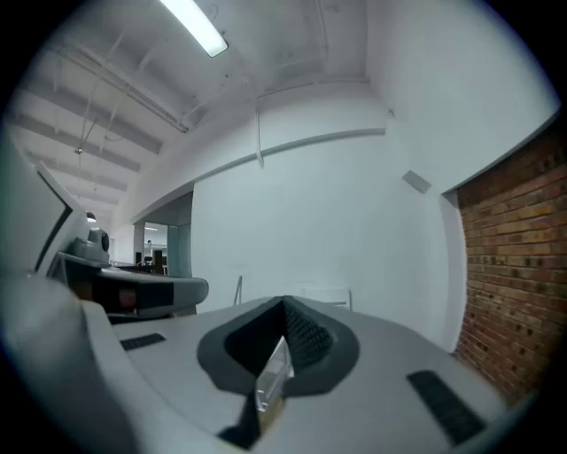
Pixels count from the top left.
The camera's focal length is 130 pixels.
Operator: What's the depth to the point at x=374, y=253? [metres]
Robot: Its depth is about 0.84 m.
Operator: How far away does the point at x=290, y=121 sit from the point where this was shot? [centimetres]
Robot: It's about 112 cm away.
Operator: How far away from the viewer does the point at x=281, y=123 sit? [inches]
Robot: Depth: 45 in.
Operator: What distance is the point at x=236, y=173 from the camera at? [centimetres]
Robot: The point at x=236, y=173 sits about 126 cm away.
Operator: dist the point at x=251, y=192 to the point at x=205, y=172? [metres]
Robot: That's roughly 0.68 m.
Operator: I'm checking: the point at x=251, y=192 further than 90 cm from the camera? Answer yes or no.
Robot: yes
